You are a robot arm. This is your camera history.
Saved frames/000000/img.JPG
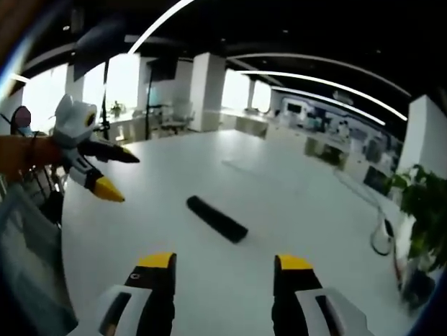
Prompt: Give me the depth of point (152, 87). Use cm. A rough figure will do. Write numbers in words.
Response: one hundred sixty-one centimetres

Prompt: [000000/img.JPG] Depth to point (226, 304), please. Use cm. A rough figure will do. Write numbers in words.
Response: fifteen centimetres

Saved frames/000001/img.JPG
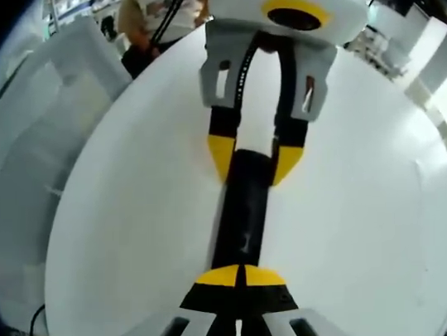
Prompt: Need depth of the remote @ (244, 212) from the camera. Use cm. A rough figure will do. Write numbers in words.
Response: fourteen centimetres

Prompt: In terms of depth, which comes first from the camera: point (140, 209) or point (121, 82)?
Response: point (140, 209)

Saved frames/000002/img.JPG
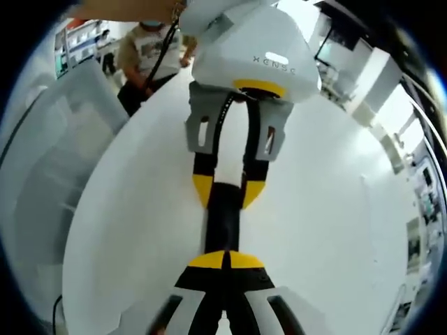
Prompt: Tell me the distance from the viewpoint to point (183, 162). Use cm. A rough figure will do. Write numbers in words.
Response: twenty centimetres

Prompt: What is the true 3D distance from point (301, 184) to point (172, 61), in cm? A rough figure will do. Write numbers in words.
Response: one hundred one centimetres

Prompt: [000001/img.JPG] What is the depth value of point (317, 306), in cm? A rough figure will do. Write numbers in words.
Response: eleven centimetres

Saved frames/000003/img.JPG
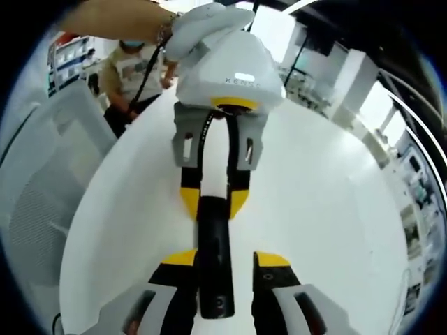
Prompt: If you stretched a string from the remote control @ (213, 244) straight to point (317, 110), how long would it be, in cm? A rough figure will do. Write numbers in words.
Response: three hundred ten centimetres

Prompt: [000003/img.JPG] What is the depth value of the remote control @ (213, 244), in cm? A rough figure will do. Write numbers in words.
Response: fifteen centimetres

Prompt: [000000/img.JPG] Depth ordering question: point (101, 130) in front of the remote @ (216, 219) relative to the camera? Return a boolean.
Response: false

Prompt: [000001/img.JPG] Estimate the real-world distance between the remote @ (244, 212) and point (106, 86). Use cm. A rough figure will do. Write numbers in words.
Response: twenty-eight centimetres

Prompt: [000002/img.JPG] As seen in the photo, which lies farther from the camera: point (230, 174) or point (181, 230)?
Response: point (230, 174)

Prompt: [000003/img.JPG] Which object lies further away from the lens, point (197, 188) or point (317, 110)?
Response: point (317, 110)

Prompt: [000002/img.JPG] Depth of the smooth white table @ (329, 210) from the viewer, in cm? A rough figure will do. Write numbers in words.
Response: twenty-one centimetres

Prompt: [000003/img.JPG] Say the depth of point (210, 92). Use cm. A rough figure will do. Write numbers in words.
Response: seven centimetres

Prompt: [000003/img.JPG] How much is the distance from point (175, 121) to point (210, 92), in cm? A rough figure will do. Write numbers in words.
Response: seven centimetres

